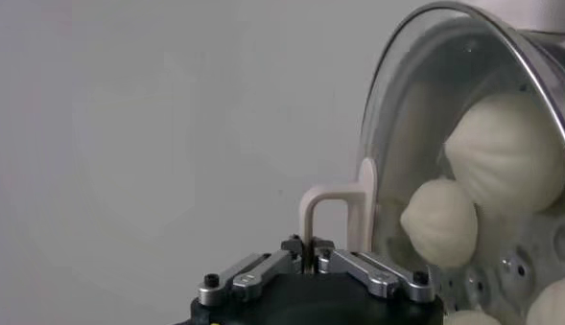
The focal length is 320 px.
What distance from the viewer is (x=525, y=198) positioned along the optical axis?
0.609ft

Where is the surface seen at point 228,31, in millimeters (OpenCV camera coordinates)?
(-87, -214, 519)

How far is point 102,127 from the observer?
555mm

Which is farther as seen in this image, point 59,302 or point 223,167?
point 59,302

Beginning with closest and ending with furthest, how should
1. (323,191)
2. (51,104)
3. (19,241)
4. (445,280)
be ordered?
(323,191) < (445,280) < (51,104) < (19,241)

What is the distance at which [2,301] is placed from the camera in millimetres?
621

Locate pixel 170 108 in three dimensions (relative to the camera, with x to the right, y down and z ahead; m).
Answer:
(-0.191, -0.091, 0.542)

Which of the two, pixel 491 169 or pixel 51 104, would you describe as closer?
pixel 491 169

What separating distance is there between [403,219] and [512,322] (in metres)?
0.108

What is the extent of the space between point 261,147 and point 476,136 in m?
0.388

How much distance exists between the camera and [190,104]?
21.25 inches

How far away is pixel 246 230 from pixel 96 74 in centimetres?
37.1

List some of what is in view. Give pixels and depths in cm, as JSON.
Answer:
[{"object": "steamed baozi", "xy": [507, 153], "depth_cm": 18.1}]

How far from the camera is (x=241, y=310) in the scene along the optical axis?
0.146m

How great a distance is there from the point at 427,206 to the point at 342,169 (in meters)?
0.283

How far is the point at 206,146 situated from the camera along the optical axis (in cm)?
55.1

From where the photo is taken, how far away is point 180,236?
58.1 centimetres

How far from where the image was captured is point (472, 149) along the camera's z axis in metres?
0.196
